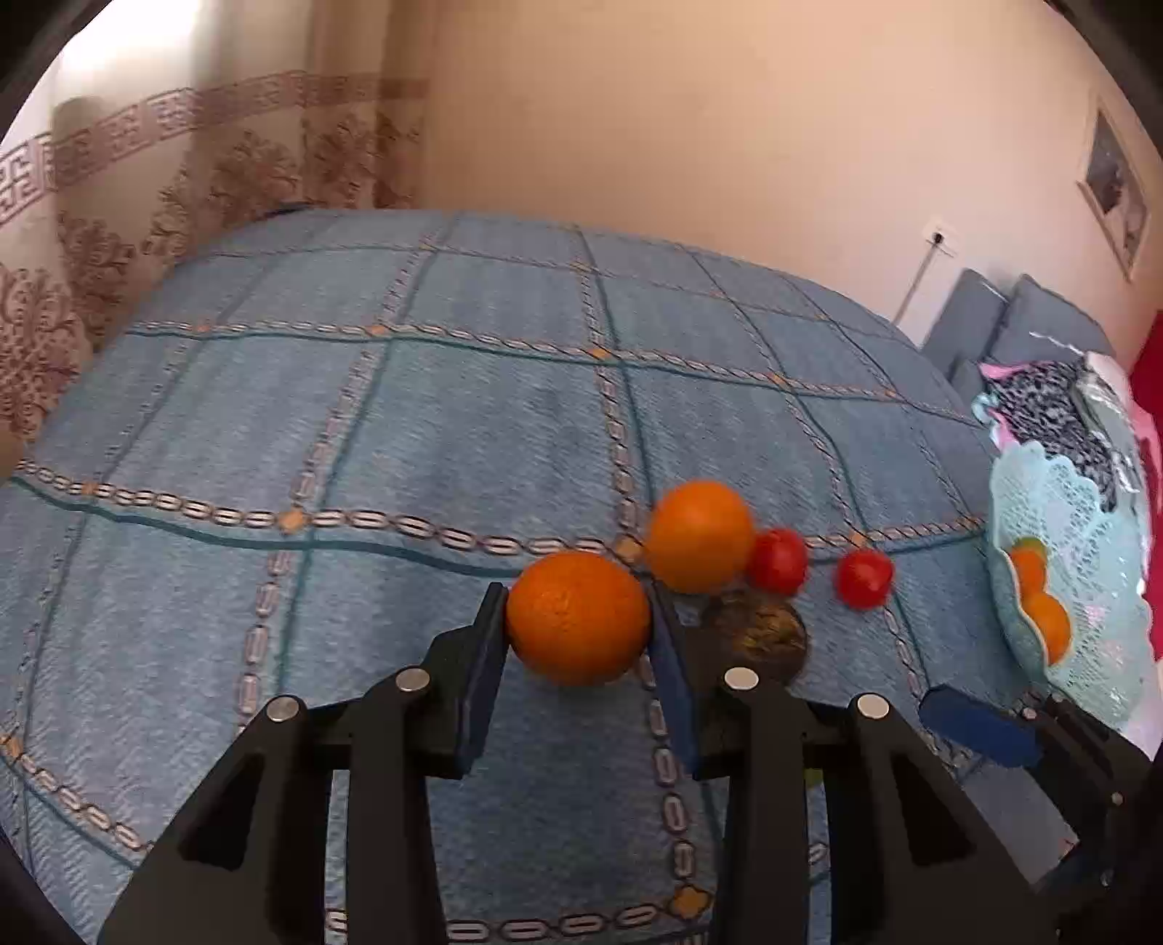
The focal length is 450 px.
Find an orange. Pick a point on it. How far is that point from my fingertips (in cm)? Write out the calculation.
Where the fingertips would meet: pixel (574, 598), depth: about 13.1 cm
Orange: pixel (575, 611), depth: about 9.5 cm
Forward = object depth - fingertip depth = 9.5 - 13.1 = -3.6 cm
Right of the fingertips: about 0.0 cm
Down from the fingertips: about -0.7 cm
Distance = sqrt(forward^2 + right^2 + down^2) = sqrt((-3.6)^2 + 0.0^2 + (-0.7)^2) = 3.7 cm
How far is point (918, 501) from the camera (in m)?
0.212
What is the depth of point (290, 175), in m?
0.353
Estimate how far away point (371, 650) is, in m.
0.110
